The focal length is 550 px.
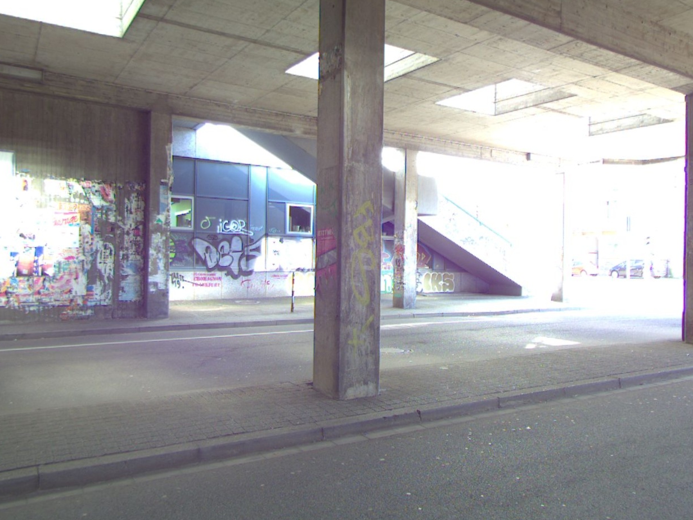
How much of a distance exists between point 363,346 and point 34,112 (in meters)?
8.17

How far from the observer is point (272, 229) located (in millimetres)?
17695

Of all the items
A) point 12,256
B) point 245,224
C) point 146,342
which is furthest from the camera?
point 245,224

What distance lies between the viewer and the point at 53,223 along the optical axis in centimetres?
1134

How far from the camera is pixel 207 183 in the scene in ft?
54.4

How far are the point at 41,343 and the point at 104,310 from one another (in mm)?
3116

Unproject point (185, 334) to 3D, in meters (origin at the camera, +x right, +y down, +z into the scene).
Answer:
(-2.93, 1.29, 10.08)

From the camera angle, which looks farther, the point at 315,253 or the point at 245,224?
the point at 245,224

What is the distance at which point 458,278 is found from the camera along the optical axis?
22.1m

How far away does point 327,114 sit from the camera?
5.28 m

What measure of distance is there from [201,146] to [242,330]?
7.61m

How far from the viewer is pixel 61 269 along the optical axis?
11.4 m

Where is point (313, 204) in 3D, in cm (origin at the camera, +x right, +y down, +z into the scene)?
(-33, -54, 556)

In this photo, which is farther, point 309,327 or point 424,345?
point 424,345

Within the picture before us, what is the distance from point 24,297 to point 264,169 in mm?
8321

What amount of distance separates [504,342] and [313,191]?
17.0ft

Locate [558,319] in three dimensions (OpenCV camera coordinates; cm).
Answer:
(494, 135, 1300)

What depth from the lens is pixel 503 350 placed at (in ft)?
27.1

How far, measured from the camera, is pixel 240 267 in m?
17.2

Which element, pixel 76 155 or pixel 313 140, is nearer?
pixel 313 140

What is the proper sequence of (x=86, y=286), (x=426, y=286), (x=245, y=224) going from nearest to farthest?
(x=86, y=286)
(x=245, y=224)
(x=426, y=286)

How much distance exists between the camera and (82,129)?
11598 millimetres

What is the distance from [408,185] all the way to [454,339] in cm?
717
